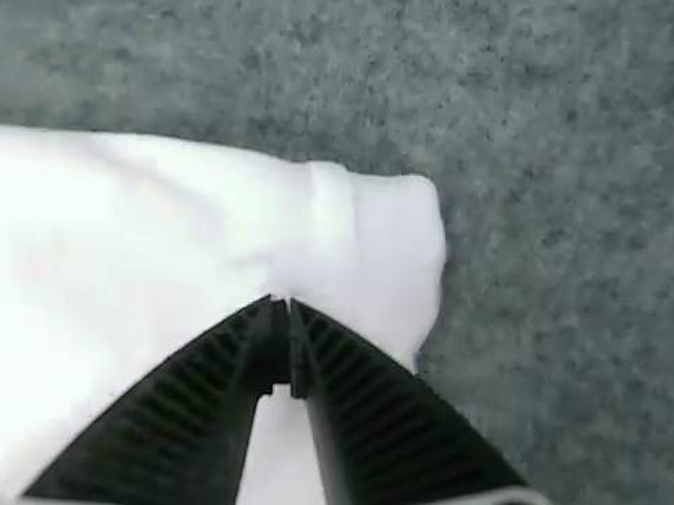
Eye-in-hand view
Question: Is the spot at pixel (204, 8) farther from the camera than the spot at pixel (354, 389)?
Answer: Yep.

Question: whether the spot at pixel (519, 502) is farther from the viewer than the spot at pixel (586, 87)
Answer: Nope.

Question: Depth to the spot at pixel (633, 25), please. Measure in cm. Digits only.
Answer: 13.7

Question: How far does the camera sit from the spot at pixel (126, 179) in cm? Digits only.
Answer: 12.6

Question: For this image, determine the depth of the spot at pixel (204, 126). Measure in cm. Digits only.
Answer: 13.4

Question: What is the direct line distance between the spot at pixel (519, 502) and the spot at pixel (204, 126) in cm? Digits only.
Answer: 9.4

